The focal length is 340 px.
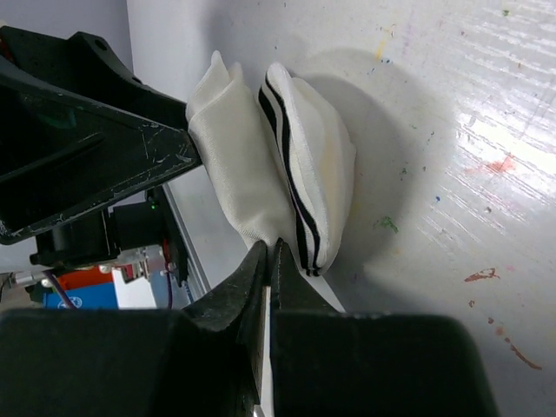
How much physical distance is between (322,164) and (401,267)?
41 mm

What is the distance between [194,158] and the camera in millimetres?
132

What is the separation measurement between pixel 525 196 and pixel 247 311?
64mm

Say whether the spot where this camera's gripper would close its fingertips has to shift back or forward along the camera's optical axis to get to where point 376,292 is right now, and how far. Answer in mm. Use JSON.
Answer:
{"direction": "back", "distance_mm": 33}

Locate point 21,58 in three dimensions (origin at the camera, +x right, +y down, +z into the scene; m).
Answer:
(-0.134, -0.075, 0.171)

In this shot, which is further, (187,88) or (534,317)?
(187,88)

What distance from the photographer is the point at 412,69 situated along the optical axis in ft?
0.291

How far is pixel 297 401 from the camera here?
0.094 ft

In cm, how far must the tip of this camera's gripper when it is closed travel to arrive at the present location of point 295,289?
5.9

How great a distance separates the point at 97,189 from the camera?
0.450 ft

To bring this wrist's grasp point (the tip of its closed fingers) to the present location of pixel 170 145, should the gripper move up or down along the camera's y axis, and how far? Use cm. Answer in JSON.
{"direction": "up", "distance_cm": 4.2}

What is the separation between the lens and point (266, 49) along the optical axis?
155 mm

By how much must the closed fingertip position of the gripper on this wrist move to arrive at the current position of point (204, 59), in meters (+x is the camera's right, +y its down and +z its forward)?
(-0.050, -0.120, 0.084)

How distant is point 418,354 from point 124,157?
5.16 inches

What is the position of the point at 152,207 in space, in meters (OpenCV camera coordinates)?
(-0.180, 0.001, 0.462)

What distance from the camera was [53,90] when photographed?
13.0 cm

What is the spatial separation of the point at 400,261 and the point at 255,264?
0.045 meters

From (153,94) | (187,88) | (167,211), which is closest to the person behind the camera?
(153,94)

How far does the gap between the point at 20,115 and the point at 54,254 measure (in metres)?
0.305

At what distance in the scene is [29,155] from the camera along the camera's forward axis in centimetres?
13.9

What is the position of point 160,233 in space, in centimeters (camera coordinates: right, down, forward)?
(-16.9, 3.6, 46.1)

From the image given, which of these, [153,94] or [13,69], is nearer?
[13,69]

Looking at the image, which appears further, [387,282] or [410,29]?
[387,282]

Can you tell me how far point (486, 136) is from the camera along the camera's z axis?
0.075 metres

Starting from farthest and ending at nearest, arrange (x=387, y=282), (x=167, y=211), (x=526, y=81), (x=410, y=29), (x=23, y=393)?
(x=167, y=211)
(x=387, y=282)
(x=410, y=29)
(x=526, y=81)
(x=23, y=393)

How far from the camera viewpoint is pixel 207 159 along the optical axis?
13.6 centimetres

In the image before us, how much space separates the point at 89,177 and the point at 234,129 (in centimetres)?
6.2
